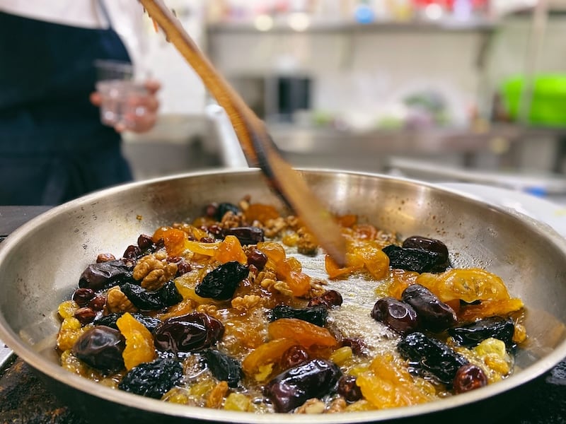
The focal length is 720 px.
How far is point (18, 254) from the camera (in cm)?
37.6
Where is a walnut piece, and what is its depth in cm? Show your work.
Position in the image: (153, 271)
Edges: (133, 273), (176, 271)
Apparent span = √((176 − 133)² + (273 − 271)²) = 43 px
True span ≈ 2.5 cm
Depth = focal length × true span / apparent span = 720 × 2.5 / 43 = 41.9 cm
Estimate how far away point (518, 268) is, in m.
0.417
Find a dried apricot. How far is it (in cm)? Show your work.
Position in the image: (465, 285)
Edges: (417, 281), (506, 289)
Apparent span = √((506 − 417)² + (289 − 281)²) = 89 px
True span ≈ 4.9 cm
Depth = focal length × true span / apparent span = 720 × 4.9 / 89 = 39.6 cm
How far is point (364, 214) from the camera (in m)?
0.520
